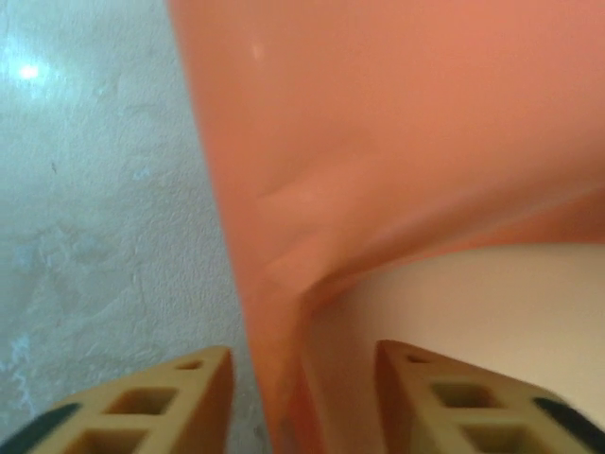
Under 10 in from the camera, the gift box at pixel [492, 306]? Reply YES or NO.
YES

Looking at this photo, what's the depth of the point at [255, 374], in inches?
approximately 4.3 in

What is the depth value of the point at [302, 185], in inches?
approximately 4.6 in

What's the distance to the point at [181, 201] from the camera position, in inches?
approximately 4.7 in

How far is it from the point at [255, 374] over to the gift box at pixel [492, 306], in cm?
approximately 7.4 cm

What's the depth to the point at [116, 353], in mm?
approximately 109 mm

